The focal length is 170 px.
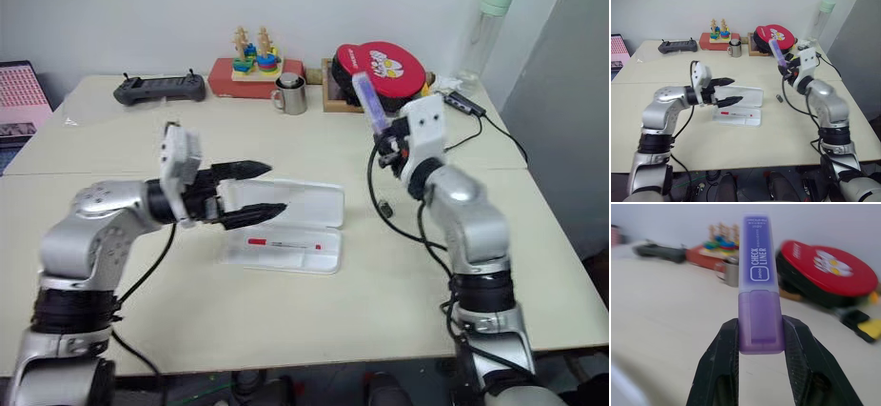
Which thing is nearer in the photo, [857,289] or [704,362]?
[704,362]

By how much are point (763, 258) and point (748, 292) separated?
3.0 cm

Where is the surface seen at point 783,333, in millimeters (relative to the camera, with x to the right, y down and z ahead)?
(22, 16, 93)

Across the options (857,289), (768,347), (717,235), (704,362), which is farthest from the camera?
(717,235)

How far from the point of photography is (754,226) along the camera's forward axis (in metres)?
0.130

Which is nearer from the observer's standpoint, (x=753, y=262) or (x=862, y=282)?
(x=753, y=262)

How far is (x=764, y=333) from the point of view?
0.296 feet

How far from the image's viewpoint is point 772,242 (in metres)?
0.125

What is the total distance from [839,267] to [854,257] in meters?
0.088

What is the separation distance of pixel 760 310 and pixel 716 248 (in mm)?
545

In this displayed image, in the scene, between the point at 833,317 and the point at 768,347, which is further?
the point at 833,317

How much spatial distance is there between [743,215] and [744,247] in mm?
37

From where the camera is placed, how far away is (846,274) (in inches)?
16.80

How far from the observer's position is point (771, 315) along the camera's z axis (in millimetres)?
96

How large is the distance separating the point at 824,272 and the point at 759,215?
34.5cm

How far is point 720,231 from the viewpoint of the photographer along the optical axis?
0.623 meters

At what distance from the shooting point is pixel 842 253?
1.606ft

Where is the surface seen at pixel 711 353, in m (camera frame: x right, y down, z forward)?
(-0.013, 0.020, 0.067)

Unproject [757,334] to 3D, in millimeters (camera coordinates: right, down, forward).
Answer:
(8, 16, 90)

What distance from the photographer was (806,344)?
0.067 m

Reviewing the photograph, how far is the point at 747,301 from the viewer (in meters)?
0.099

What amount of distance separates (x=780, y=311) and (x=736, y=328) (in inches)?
1.17

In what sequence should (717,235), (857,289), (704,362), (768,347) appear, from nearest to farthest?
(704,362) < (768,347) < (857,289) < (717,235)
